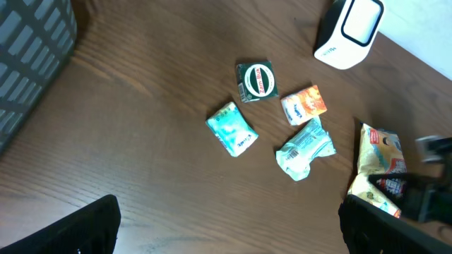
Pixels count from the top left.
Estimate how much forward motion is left before the fingertips draw level with the teal packet near (228, 125). Use cm. Just the number.

25.0

